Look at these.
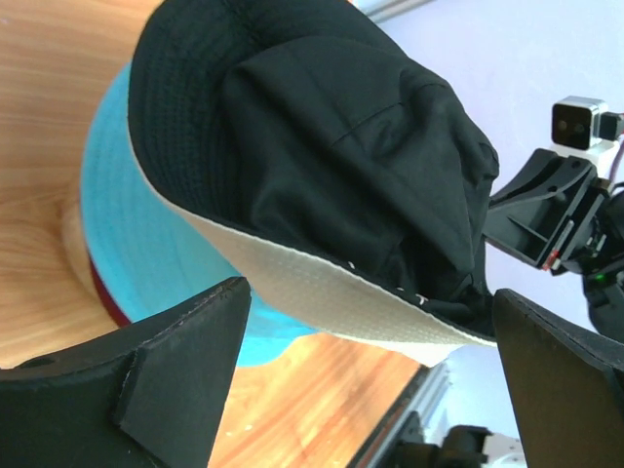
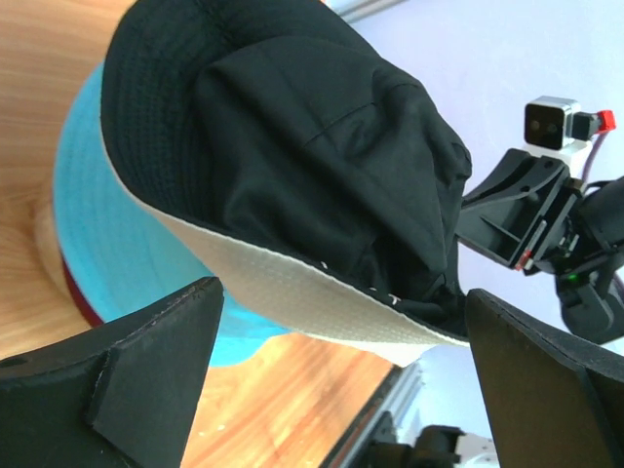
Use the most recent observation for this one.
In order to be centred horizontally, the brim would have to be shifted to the right.
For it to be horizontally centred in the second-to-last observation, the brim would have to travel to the right.
